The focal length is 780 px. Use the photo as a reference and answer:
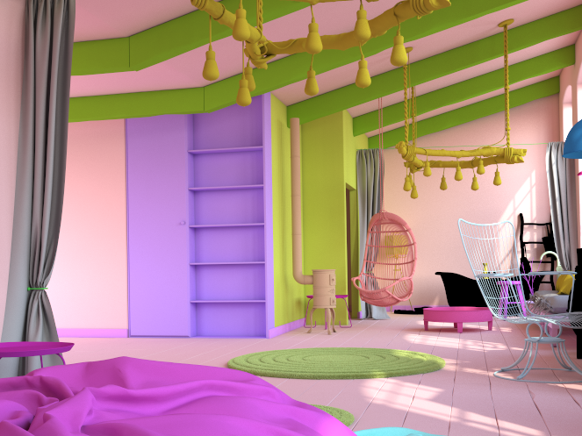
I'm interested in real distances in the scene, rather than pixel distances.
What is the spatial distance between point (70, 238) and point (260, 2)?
5.34 meters

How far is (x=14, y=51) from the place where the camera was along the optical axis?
16.9ft

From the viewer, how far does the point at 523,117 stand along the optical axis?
558 inches

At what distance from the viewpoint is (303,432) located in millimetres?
2714

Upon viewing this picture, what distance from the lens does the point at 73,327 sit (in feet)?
32.7

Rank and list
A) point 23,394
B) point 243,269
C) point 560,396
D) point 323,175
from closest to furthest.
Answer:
point 23,394 < point 560,396 < point 243,269 < point 323,175

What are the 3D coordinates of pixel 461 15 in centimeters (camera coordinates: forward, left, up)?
(831, -177, 211)

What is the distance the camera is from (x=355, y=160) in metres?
12.9

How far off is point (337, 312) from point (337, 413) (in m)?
7.03

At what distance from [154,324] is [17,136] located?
4.92 metres

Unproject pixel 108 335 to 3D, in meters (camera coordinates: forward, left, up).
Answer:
(9.82, 2.34, -1.50)

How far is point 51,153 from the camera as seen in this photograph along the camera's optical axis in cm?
507

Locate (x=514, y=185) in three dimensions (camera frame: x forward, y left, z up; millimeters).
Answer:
(14139, -3994, 573)

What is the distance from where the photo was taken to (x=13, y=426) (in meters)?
2.03

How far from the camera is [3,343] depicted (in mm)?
4484

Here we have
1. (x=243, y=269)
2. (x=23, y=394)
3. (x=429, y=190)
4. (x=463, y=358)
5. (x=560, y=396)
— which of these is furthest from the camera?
(x=429, y=190)

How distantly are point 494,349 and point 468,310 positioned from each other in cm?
273

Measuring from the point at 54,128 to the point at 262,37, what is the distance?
150cm

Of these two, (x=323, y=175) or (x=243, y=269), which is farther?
(x=323, y=175)

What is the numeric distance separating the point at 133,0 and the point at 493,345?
5.05m

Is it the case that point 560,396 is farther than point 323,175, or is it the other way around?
point 323,175

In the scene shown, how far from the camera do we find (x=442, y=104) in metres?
12.3

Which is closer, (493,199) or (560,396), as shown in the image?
(560,396)
